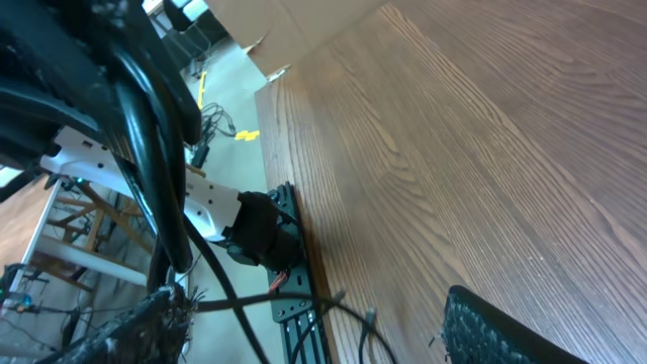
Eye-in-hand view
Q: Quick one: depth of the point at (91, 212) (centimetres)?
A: ~229.0 centimetres
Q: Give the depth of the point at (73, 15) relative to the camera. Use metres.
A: ~0.067 metres
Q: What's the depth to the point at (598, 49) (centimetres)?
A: ~46.8 centimetres
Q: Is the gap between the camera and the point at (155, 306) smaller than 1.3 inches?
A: No
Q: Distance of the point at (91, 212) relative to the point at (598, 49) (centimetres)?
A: ~274.9 centimetres
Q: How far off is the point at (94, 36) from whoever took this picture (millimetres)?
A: ~69 millimetres
